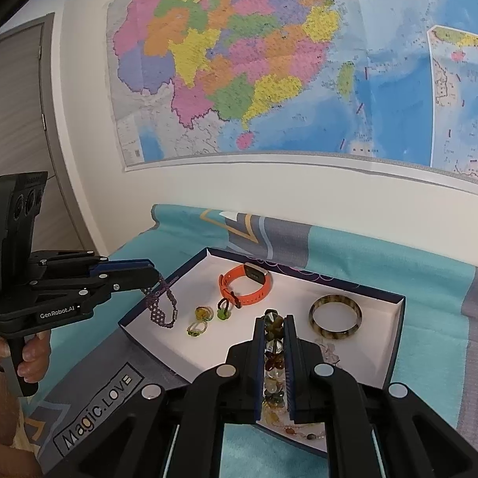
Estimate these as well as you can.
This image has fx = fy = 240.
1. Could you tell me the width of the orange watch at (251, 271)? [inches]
Around 3 in
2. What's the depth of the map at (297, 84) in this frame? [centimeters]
Around 25 cm
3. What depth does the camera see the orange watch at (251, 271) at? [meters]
Around 0.33 m
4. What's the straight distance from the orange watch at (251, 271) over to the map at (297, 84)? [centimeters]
Around 27 cm
